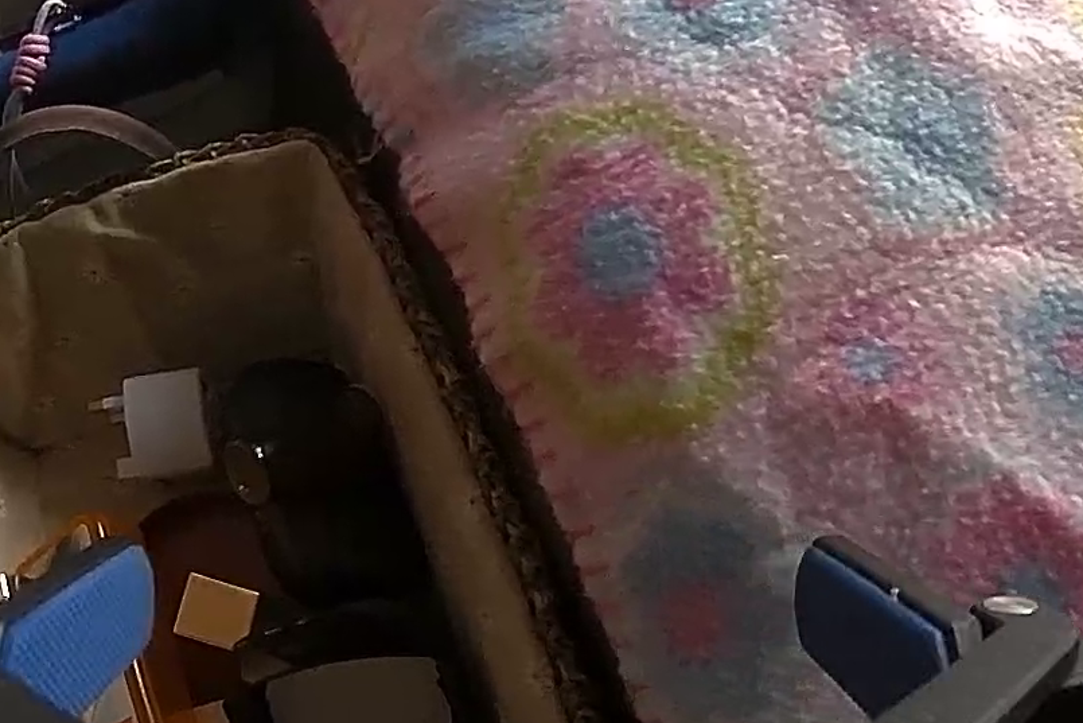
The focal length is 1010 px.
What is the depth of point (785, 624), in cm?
17.2
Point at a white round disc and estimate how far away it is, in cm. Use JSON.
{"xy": [358, 711], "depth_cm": 27.6}
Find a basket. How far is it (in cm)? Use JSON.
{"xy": [82, 247], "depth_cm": 30.8}
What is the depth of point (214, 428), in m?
0.33
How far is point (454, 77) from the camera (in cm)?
26.2
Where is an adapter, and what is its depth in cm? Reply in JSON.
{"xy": [163, 422], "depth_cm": 31.9}
